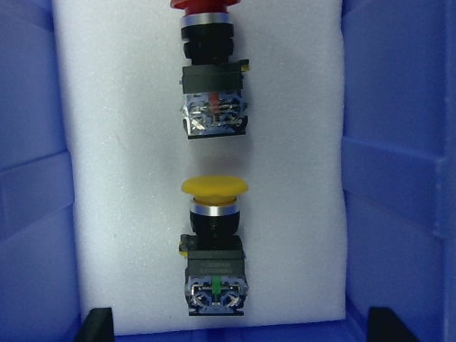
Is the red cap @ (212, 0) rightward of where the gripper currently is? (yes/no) no
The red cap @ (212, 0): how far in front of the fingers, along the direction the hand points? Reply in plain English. The gripper's remaining advance to be level with the red cap @ (212, 0) is 0.072 metres.
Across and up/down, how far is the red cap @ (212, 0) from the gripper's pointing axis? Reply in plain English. To line the gripper up with the red cap @ (212, 0) in its own frame, it should move 0.013 metres left and 0.136 metres up.
